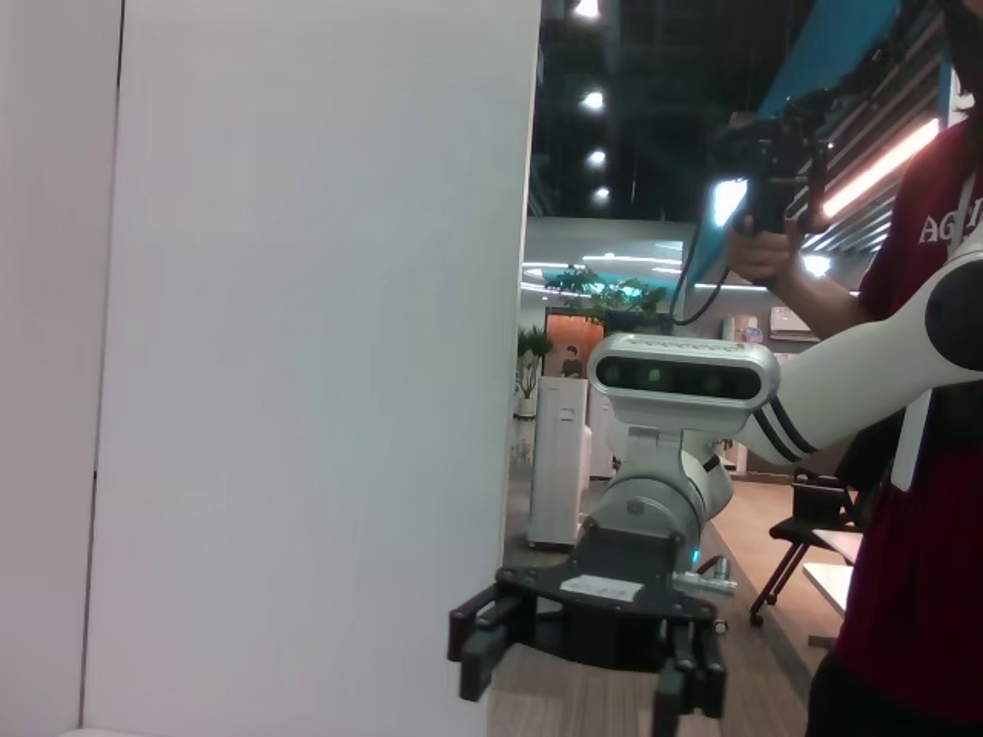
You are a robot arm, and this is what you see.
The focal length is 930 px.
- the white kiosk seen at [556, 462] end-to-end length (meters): 0.8
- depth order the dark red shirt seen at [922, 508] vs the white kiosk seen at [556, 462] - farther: white kiosk
